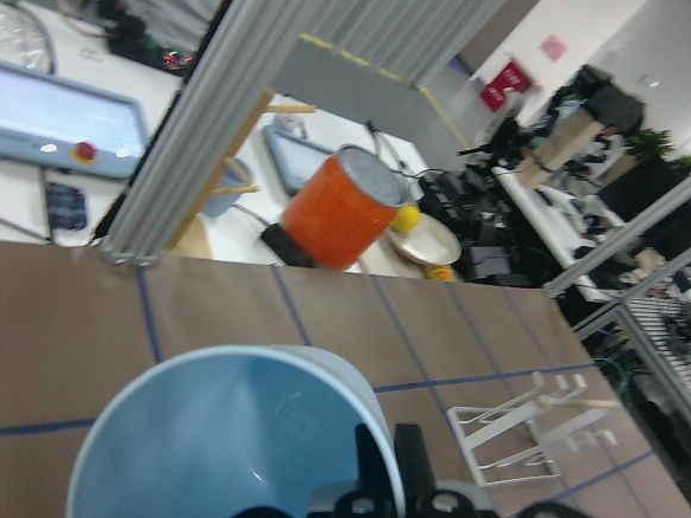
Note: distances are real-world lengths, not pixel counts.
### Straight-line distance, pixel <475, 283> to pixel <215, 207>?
Around 72.9 cm.

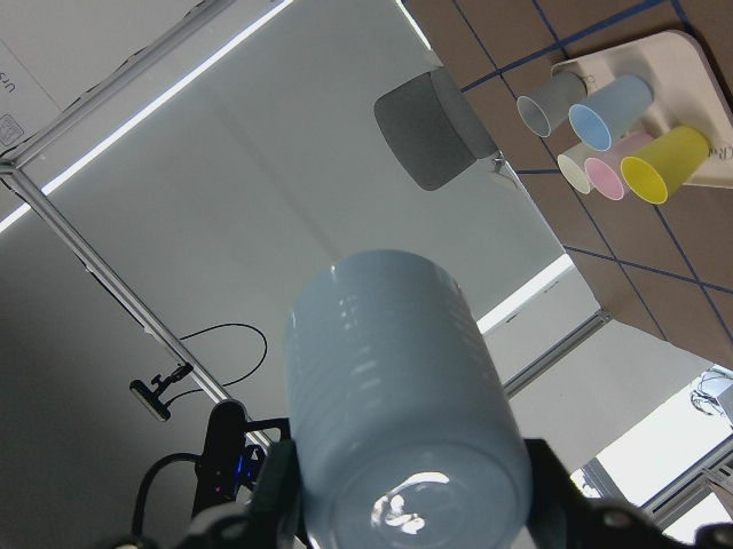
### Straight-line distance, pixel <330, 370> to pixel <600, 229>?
Around 110.5 cm.

